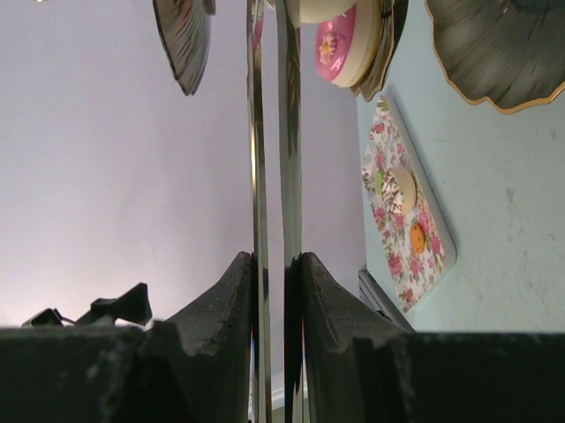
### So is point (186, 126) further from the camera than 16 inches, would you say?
Yes

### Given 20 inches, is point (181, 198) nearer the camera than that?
No

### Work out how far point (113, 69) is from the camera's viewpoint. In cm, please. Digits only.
82.0

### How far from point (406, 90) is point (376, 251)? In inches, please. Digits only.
13.9

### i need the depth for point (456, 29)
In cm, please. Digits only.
33.6

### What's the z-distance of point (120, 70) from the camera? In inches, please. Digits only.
32.4

